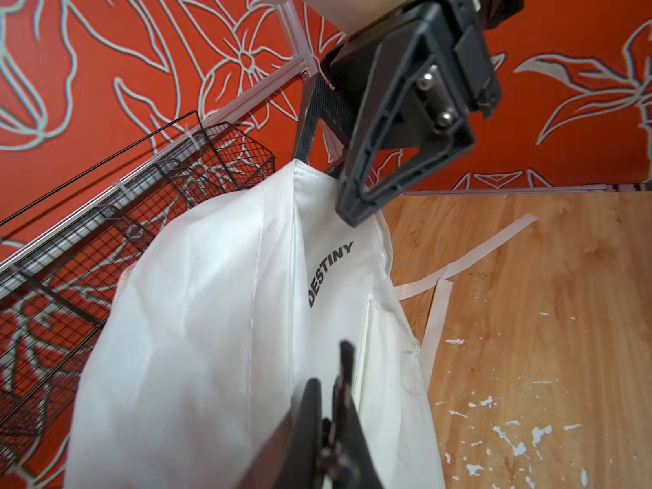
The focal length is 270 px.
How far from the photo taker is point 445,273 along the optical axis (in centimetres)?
56.0

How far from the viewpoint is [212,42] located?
543 mm

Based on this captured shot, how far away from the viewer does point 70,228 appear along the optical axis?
14.96 inches

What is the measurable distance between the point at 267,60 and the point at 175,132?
0.997 feet

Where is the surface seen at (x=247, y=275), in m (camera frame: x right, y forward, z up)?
(-0.035, 0.123, -0.013)

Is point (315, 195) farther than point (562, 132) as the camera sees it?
No

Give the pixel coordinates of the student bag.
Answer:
(203, 322)

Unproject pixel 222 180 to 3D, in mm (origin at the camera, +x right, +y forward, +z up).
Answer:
(-221, 582, 129)

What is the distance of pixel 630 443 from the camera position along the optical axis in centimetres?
31.3

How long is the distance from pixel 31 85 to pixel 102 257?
23.3 cm

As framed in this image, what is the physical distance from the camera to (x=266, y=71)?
65.6cm

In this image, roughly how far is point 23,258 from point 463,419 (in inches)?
24.15

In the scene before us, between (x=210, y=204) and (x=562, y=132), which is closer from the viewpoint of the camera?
(x=210, y=204)

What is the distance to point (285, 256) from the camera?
121 millimetres

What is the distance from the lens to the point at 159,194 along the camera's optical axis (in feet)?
1.613

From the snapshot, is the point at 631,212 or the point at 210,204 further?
the point at 631,212

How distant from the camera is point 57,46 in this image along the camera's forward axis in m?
0.371

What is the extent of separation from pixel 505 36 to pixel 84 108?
74.0cm
